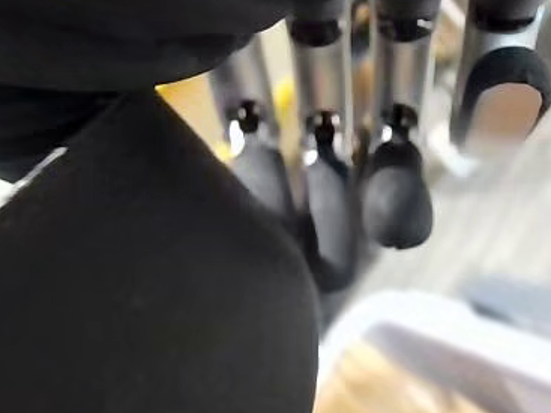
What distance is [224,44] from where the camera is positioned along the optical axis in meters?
0.071

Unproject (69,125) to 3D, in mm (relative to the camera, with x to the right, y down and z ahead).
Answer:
(-32, -13, 74)

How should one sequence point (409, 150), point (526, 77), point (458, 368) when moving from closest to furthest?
point (526, 77)
point (409, 150)
point (458, 368)

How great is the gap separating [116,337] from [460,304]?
0.555 feet

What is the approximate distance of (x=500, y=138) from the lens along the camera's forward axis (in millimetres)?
115

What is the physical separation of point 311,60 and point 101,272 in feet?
0.238

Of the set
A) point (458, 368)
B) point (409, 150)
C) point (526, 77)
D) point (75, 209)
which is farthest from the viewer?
point (458, 368)

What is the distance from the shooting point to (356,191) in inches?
5.19

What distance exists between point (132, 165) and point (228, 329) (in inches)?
1.32

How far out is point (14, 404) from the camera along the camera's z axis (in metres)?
0.058

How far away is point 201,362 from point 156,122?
40mm

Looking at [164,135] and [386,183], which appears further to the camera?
[386,183]

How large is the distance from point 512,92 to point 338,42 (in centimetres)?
4.4

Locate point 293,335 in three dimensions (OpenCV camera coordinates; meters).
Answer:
(0.004, 0.028, 0.099)

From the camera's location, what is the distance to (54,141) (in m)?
0.075

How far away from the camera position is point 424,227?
123 mm

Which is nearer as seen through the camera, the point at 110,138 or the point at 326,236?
the point at 110,138

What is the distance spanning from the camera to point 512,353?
15.7 centimetres

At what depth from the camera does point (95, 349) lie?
66mm

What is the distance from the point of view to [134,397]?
70mm

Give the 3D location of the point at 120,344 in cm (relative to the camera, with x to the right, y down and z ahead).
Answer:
(-2.1, 1.9, 6.8)

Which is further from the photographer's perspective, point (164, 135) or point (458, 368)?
point (458, 368)

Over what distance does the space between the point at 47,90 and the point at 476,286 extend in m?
0.193
